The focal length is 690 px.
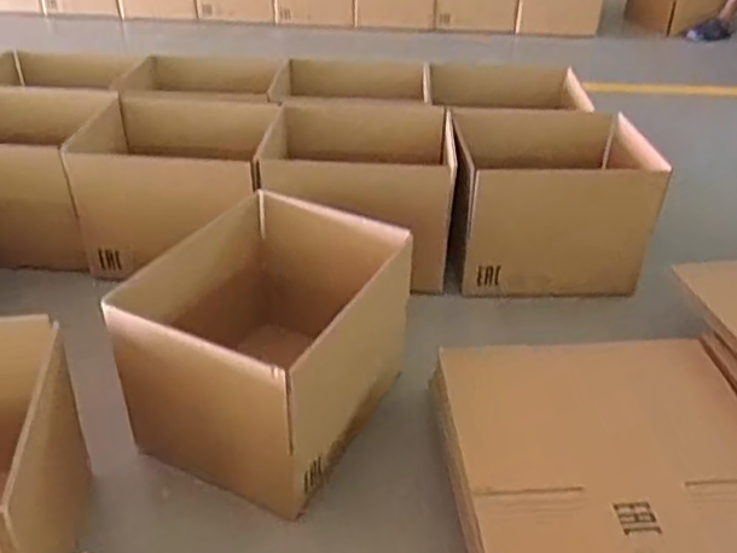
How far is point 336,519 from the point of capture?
104.5 centimetres

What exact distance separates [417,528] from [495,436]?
0.181 metres

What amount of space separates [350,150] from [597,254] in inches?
23.86

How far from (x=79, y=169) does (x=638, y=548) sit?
3.897 ft

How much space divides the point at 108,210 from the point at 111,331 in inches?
20.39

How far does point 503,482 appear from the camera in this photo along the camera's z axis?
960mm

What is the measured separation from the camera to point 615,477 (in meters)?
0.966

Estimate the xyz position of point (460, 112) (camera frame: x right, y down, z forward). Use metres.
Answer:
(0.246, -0.436, 1.848)

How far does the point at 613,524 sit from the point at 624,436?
0.160 meters

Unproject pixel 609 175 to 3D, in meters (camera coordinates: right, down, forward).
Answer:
(0.488, -0.204, 1.407)

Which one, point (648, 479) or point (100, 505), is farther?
point (100, 505)

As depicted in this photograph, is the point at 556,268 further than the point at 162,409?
Yes

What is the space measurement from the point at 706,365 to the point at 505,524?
490 millimetres

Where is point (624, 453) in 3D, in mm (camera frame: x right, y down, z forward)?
(373, 258, 1013)

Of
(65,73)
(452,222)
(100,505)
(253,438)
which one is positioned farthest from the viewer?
(65,73)

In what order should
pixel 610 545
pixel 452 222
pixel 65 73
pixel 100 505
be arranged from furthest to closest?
pixel 65 73, pixel 452 222, pixel 100 505, pixel 610 545

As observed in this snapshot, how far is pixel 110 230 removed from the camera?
1464mm

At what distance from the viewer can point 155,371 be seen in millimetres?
1027

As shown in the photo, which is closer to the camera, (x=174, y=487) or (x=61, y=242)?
(x=174, y=487)

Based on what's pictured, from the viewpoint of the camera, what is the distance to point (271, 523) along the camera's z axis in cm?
105.7

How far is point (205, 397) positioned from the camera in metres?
0.995

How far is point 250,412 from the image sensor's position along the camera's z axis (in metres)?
0.958

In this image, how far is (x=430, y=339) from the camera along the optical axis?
1604 millimetres
